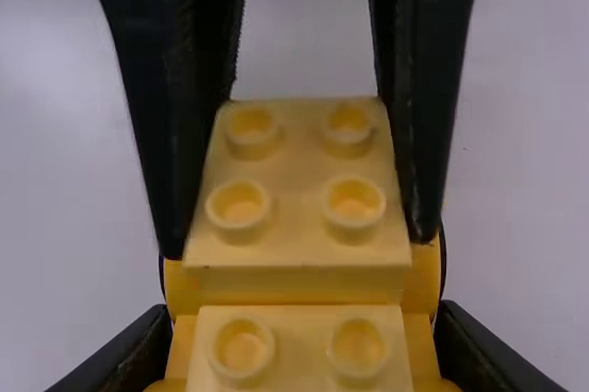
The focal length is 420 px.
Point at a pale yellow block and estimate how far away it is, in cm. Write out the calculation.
Position in the image: (415, 324)
Edge pixels: (416, 315), (426, 378)
Apparent size = sqrt((426 - 416)^2 + (378 - 315)^2) = 64 px
True size ≈ 1.2 cm
Distance = focal length * true size / apparent size = 420 * 1.2 / 64 = 7.9 cm
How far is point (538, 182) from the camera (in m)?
0.129
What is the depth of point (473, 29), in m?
0.184
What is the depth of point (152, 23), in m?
0.056
